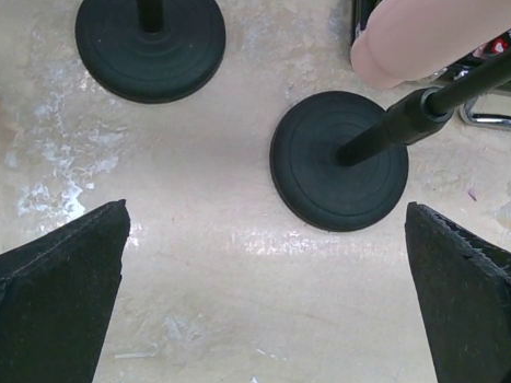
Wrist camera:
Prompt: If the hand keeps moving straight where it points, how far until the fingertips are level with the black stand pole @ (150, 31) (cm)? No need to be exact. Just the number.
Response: 20

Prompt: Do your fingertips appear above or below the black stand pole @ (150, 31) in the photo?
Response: below

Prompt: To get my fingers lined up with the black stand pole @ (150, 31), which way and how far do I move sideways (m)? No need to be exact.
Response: left by 0.09

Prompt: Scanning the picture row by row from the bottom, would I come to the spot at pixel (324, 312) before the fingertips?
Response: yes

